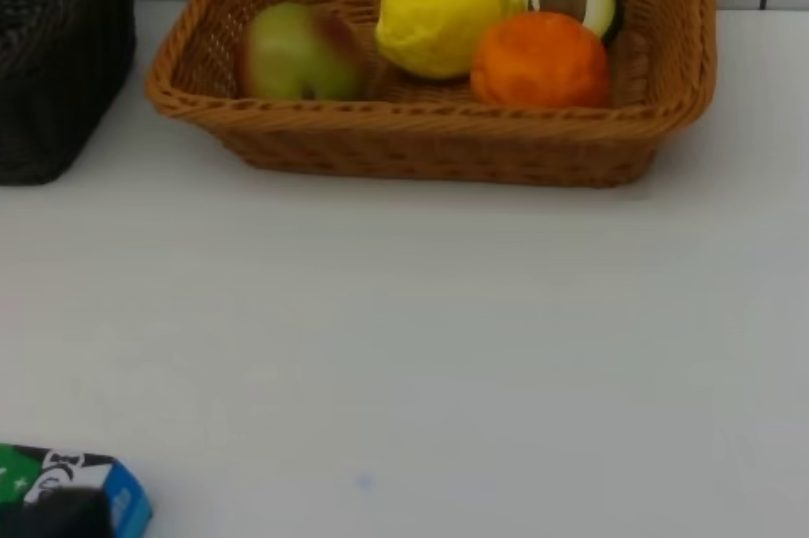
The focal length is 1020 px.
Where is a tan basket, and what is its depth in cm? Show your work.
Location: (447, 142)
Edge pixels: (160, 49), (717, 56)
Size in pixels = √((717 - 160)² + (56 - 49)²) = 557 px
Real size ≈ 29.4 cm
Depth = focal length · real size / size in pixels = 1020 · 29.4 / 557 = 53.8 cm
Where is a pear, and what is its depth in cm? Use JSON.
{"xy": [302, 51], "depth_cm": 52.8}
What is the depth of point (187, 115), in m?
0.514
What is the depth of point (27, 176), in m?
0.574
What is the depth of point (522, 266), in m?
0.518
